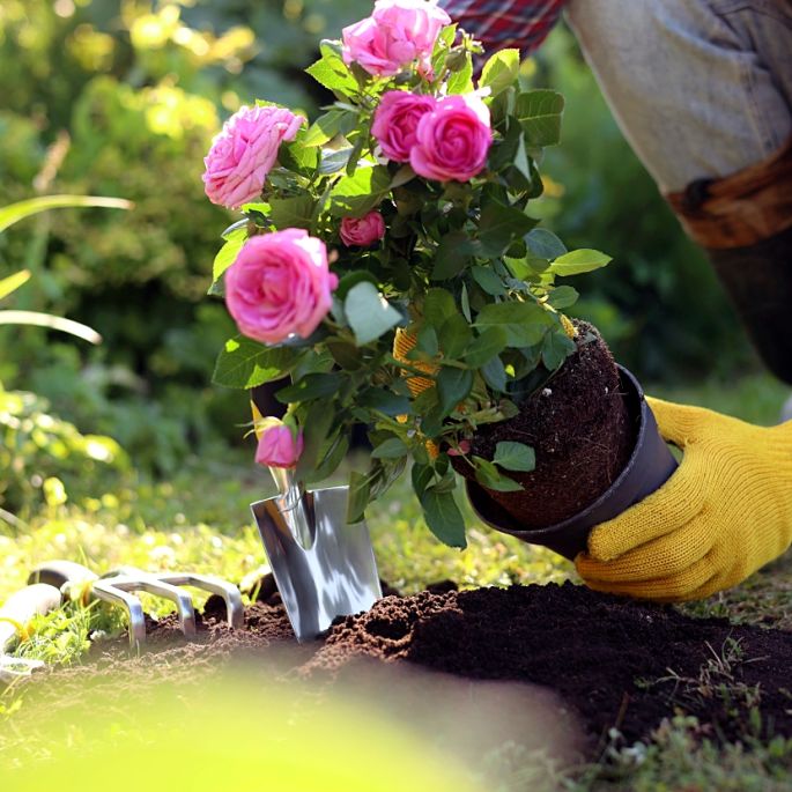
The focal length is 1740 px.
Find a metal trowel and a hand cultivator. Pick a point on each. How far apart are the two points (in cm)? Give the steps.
Metal trowel: at (316, 554), depth ≈ 129.1 cm
Hand cultivator: at (133, 584), depth ≈ 127.0 cm
Offset in the image plane ≈ 13.4 cm
Depth offset = 129.1 − 127.0 = 2.1 cm
Distance = √(offset in the image plane² + depth offset²) = √(13.4² + 2.1²) = 13.6 cm
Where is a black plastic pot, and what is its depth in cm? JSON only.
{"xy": [611, 502], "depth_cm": 122.8}
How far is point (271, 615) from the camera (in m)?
1.280
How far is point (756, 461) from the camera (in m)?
1.330
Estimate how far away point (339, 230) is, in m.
1.159
